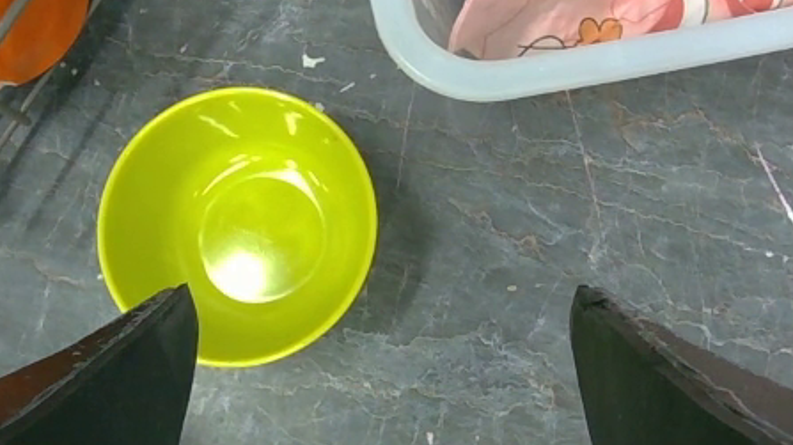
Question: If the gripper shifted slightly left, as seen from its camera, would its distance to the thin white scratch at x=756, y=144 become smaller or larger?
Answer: Larger.

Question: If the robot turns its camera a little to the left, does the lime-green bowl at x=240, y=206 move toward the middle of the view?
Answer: Yes.

